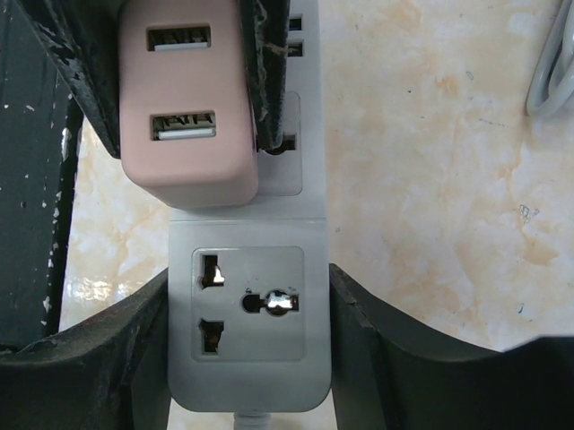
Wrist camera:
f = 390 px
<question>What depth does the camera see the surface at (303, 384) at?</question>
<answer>Close to 112 millimetres.</answer>
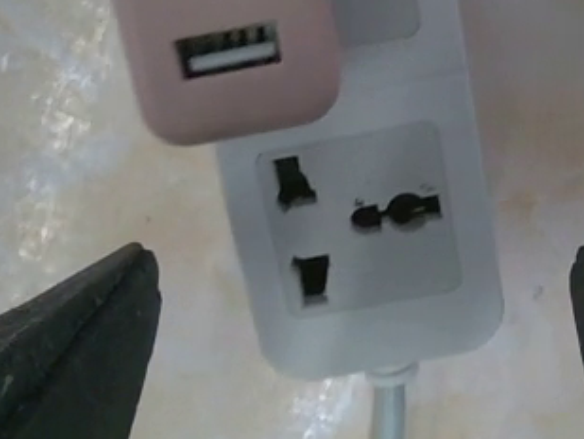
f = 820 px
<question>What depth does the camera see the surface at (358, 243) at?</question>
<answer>Close to 156 millimetres.</answer>
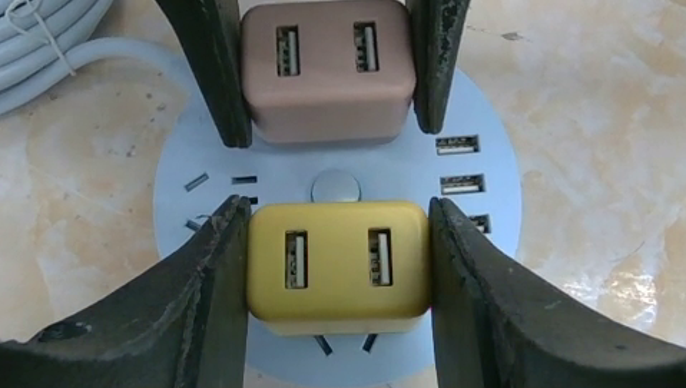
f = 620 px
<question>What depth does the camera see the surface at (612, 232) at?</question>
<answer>Close to 217 millimetres.</answer>
